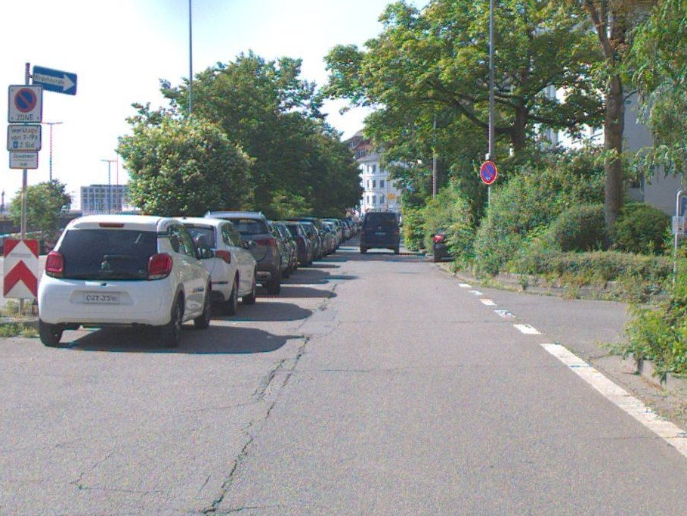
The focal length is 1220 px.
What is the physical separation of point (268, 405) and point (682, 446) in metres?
3.52

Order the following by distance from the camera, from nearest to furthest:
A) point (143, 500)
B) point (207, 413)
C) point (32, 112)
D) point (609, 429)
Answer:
point (143, 500) < point (609, 429) < point (207, 413) < point (32, 112)

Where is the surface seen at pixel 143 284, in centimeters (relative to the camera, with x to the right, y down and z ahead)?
(-231, 29, 1425)

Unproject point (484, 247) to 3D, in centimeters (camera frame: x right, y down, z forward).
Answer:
(362, -25, 3131)

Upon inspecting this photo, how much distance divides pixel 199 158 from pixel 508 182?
8.48 meters

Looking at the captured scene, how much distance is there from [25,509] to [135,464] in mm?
1179

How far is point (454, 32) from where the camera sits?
35472mm

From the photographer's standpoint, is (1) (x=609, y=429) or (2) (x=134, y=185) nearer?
(1) (x=609, y=429)

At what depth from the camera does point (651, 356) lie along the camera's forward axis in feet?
39.6

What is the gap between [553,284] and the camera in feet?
86.6

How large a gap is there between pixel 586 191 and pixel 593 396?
68.7ft

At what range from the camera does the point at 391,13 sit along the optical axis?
133 feet

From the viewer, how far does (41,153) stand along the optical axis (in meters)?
16.7

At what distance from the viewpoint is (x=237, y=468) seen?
7.56 meters

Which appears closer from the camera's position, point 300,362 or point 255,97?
point 300,362

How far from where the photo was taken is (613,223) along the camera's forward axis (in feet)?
88.6

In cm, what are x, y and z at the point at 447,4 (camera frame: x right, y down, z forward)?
(312, -727, 3649)

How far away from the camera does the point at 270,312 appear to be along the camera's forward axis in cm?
2015

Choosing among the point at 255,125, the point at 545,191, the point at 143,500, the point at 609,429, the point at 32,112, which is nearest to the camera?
the point at 143,500

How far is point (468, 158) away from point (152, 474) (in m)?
27.9

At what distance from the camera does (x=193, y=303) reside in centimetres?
1539

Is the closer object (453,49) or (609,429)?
(609,429)

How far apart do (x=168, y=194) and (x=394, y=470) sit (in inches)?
1017
